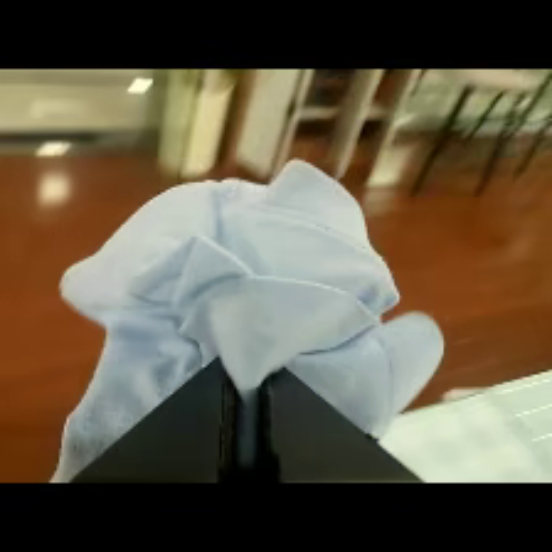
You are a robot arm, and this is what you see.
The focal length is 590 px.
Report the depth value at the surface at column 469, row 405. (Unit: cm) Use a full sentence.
From the viewpoint of this photo, the surface at column 469, row 405 is 92.5 centimeters away.
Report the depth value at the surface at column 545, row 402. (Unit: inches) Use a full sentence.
The surface at column 545, row 402 lies at roughly 38.0 inches from the camera.
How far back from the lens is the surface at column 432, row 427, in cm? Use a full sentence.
The distance between the lens and the surface at column 432, row 427 is 87.6 centimeters.
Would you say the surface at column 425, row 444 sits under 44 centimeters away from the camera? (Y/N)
N.
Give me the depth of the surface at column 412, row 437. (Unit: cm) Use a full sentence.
In camera coordinates, the surface at column 412, row 437 has a depth of 85.4 centimeters.
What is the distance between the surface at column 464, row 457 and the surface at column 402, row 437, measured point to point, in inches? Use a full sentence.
distance from the surface at column 464, row 457 to the surface at column 402, row 437 is roughly 3.6 inches
